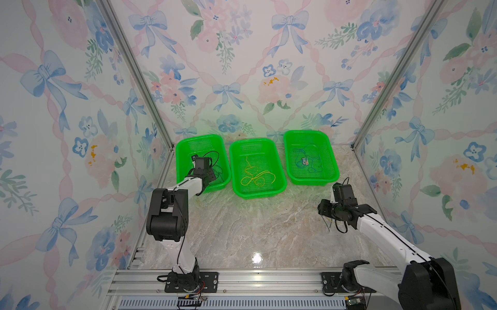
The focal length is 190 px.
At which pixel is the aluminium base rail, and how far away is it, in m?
(303, 285), 1.103 m
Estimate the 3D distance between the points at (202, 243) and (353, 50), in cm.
107.6
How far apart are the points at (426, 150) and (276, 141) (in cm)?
72.8
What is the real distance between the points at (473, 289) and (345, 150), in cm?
78.1
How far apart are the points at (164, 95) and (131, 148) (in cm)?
32.2
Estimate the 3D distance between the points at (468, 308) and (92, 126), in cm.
134.3
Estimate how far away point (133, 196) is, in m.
0.896
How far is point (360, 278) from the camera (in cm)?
63.3
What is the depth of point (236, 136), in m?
1.227
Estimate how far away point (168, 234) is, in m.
0.507
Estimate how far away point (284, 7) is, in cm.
73.5
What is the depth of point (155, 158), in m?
1.110
